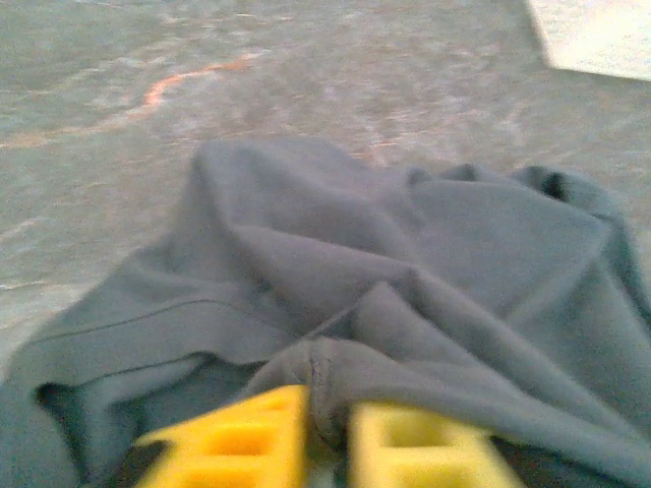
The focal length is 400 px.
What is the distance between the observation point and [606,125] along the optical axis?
40.6cm

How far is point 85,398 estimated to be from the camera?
0.173 m

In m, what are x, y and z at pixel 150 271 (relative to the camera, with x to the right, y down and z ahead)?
(-0.090, 0.014, 0.209)

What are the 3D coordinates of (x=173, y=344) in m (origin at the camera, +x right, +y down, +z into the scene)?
(-0.070, 0.047, 0.189)

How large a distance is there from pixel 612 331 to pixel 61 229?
0.313 m

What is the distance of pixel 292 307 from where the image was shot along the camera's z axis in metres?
0.200

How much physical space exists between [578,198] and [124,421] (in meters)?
0.297

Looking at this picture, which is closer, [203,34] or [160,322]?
[160,322]

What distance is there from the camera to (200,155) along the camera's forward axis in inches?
8.50

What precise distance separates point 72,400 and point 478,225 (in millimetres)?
234

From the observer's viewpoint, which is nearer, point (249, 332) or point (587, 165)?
point (249, 332)

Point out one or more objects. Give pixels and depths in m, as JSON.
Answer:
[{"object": "bare tabletop", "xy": [306, 82], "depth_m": 0.300}]

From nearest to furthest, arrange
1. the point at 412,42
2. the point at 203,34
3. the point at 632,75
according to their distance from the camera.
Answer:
the point at 203,34, the point at 412,42, the point at 632,75

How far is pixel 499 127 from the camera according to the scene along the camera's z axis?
13.90 inches

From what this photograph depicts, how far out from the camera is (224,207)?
20.6 centimetres

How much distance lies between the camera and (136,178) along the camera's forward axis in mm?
236

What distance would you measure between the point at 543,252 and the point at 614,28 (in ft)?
0.782

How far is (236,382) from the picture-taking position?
0.648 feet
